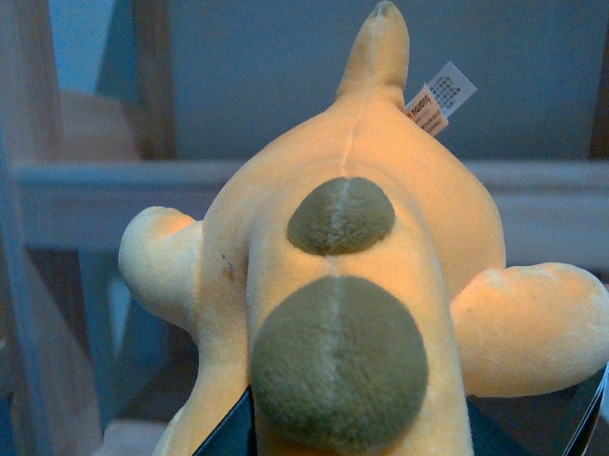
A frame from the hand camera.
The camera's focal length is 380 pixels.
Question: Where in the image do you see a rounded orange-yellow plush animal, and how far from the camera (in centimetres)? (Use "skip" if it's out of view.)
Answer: [342, 285], 6.5 centimeters

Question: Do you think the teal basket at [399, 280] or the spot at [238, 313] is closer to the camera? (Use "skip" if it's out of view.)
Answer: skip

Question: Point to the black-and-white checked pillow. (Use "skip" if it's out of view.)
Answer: skip

